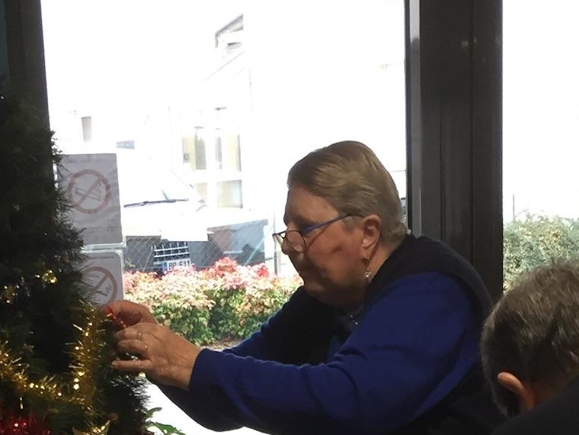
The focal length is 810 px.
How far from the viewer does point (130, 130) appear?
1.97 meters

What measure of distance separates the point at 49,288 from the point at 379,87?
4.23 ft

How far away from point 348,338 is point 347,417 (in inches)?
6.5

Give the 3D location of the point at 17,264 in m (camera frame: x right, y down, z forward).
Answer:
(-0.34, 0.06, 1.01)

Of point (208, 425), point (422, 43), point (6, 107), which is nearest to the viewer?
point (6, 107)

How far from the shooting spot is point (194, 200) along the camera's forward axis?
6.83 ft

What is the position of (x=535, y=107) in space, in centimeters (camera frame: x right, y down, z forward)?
(65, -29, 219)

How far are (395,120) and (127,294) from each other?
2.69ft

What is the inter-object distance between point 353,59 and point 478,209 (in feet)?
1.66

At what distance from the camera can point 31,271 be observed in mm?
1020

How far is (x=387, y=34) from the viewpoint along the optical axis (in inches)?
83.8

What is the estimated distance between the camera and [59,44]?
184cm

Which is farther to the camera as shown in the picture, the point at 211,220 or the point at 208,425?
the point at 211,220

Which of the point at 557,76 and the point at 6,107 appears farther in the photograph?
the point at 557,76

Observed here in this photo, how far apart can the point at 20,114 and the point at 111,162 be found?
871mm

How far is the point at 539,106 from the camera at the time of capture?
86.6 inches

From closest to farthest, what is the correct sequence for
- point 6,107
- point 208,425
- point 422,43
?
point 6,107 < point 208,425 < point 422,43

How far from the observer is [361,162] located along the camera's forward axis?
1.42m

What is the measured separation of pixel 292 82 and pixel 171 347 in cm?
110

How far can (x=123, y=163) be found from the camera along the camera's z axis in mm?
1935

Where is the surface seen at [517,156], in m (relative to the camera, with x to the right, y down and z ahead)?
(0.60, -0.16, 2.18)

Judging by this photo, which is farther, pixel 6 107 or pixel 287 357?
pixel 287 357

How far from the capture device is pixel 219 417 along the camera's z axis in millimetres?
1377
